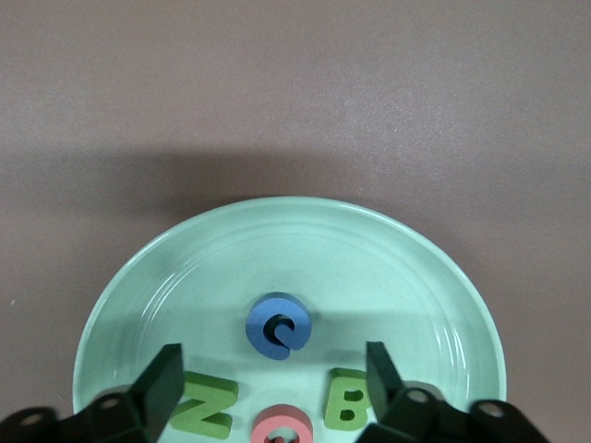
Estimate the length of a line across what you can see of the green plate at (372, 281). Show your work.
Physical size: about 17.4 cm
Opposite edges: (89, 319), (491, 319)
Size in pixels = 491 - 89 = 402 px
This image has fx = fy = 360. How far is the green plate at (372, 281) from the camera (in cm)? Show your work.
Distance = focal length * physical size / size in pixels = 360 * 17.4 / 402 = 15.6 cm
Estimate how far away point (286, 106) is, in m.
0.164
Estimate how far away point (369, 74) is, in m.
0.161
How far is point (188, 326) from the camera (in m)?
0.177
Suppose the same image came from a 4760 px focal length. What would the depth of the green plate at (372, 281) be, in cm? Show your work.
Distance = focal length * physical size / size in pixels = 4760 * 17.4 / 402 = 206.0 cm
